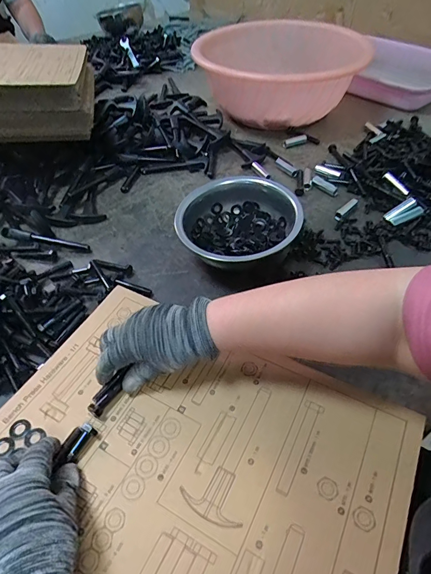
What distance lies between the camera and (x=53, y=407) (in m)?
0.377

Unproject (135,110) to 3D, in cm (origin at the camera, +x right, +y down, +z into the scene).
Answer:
(-17.3, -38.4, 79.3)

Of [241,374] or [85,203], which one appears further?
[85,203]

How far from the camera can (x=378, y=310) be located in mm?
285

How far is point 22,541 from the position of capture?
0.795 feet

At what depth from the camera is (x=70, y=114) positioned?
24.54 inches

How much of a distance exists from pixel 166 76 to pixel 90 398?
993 mm

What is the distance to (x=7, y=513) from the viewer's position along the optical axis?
0.252 meters

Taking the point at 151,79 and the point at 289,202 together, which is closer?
the point at 289,202

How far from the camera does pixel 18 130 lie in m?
0.633

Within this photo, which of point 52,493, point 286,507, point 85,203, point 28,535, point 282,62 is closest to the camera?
point 28,535

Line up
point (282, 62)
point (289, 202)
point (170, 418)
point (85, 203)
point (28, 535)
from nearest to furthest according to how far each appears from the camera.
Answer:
point (28, 535)
point (170, 418)
point (289, 202)
point (85, 203)
point (282, 62)

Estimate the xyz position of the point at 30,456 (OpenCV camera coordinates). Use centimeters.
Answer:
(-14.8, 13.7, 29.3)

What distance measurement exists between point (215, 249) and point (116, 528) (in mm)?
356

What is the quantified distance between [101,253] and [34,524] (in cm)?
39.1

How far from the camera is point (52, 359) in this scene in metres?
0.412

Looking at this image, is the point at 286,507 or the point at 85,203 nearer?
the point at 286,507

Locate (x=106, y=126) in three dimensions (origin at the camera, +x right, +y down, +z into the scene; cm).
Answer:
(-22.4, -33.0, 74.8)

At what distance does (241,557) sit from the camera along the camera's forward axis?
11.32 inches

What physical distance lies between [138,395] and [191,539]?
140 millimetres

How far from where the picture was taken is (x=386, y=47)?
101.2cm

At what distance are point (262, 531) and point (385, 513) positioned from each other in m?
0.103

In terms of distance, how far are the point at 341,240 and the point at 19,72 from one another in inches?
25.37
